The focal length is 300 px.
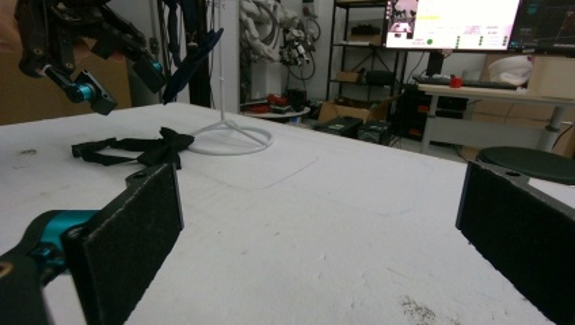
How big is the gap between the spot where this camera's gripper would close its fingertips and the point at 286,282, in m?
0.099

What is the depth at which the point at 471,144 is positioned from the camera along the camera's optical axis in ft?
5.581

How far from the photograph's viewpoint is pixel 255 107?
310.1cm

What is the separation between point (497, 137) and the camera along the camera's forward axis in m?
1.633

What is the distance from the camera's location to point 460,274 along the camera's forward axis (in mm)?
195

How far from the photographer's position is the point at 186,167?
1.130ft

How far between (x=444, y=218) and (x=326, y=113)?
2.566 metres

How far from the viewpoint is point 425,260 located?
20.6 centimetres

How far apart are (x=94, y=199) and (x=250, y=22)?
2.830m

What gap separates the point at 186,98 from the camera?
5.537 feet

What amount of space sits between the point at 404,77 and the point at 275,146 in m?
2.910

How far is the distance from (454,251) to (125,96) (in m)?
2.190

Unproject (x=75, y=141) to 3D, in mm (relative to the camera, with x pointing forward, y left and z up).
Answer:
(415, 302, 29)

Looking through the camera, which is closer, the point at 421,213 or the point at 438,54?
the point at 421,213

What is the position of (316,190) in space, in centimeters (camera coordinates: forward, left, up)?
(30.2, -3.0, -2.9)

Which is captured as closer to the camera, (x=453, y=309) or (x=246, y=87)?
(x=453, y=309)

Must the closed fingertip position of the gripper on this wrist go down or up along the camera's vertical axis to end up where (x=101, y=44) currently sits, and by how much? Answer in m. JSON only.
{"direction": "up", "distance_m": 0.134}

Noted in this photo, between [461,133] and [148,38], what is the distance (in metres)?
2.177

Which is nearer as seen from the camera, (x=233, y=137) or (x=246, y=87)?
(x=233, y=137)

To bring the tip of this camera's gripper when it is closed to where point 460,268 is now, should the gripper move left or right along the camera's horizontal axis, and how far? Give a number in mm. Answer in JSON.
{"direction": "right", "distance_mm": 109}

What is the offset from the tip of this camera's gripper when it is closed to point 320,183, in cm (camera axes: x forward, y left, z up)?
(20.6, -2.7, -1.7)

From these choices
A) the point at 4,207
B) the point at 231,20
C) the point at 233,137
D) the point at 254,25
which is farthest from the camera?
the point at 254,25

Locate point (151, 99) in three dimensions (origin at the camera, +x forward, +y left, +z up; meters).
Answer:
(2.263, 1.051, 0.482)

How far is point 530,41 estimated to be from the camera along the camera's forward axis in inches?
55.11

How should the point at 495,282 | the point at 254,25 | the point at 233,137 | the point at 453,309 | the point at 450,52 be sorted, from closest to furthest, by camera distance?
the point at 453,309 < the point at 495,282 < the point at 233,137 < the point at 450,52 < the point at 254,25

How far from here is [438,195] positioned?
30.2 centimetres

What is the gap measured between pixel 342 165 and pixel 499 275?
201 mm
